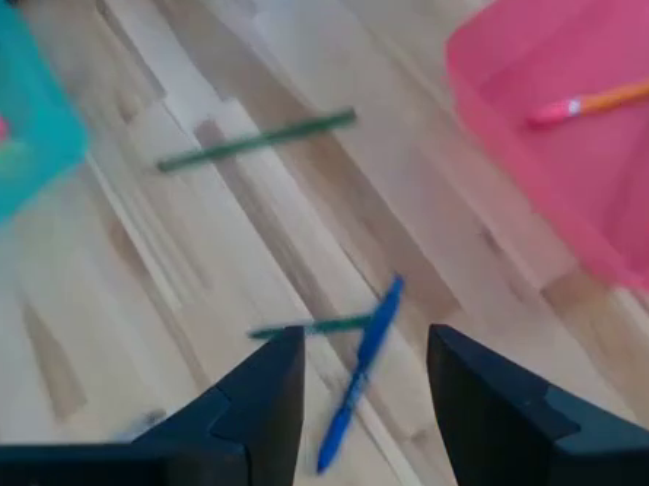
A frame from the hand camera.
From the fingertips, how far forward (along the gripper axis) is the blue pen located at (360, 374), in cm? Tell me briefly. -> About 17.6 cm.
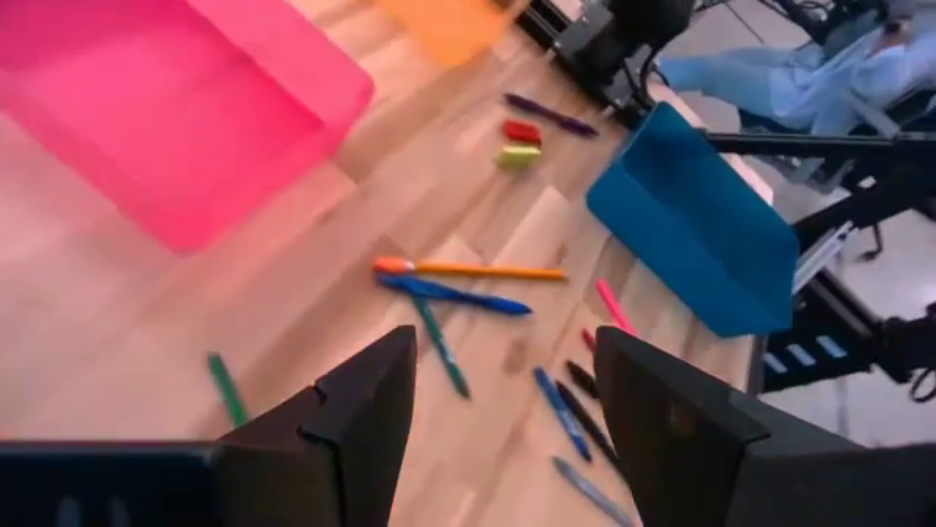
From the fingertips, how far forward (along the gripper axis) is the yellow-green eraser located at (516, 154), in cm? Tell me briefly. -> About 40.5 cm.
